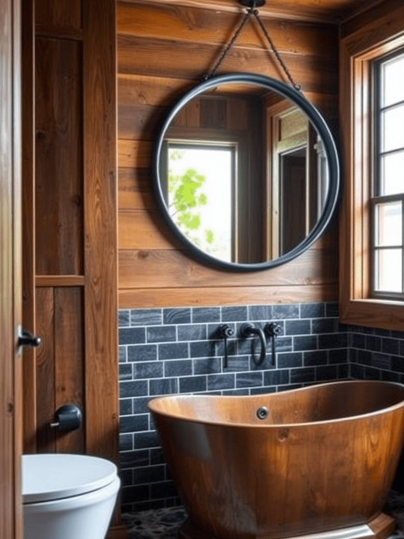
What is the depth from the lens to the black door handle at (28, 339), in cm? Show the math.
Opposite edges: (17, 340), (41, 340)
Real size parallel to the image plane ≈ 5.3 cm
Size in the image = 41 - 17 = 24 px
Focal length ≈ 750 px
Distance = focal length · real size / size in the image = 750 · 5.3 / 24 = 165.6 cm
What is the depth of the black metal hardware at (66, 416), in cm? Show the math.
Opposite edges: (49, 424), (81, 424)
Real size parallel to the image plane ≈ 13.6 cm
Size in the image = 81 - 49 = 32 px
Distance = focal length · real size / size in the image = 750 · 13.6 / 32 = 318.8 cm
